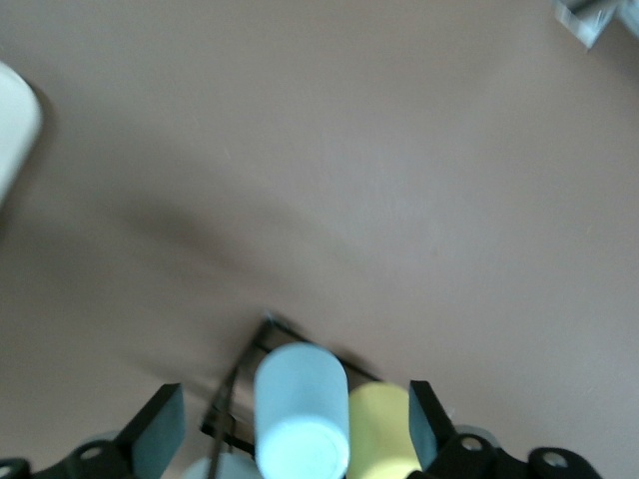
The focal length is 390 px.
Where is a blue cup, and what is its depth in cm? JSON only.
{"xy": [301, 408], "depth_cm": 24.5}
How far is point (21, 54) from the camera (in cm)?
31.8
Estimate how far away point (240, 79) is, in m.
0.343
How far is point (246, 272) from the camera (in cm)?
37.2
